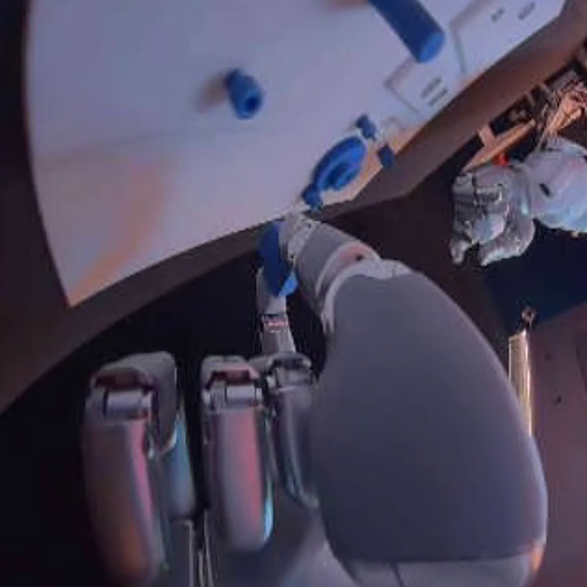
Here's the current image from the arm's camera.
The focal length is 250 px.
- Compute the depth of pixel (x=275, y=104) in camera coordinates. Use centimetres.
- 12.7cm
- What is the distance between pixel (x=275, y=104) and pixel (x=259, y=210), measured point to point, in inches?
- 4.7in
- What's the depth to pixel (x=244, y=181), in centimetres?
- 18.2cm
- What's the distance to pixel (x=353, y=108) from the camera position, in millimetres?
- 181mm
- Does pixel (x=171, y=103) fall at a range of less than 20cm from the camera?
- yes
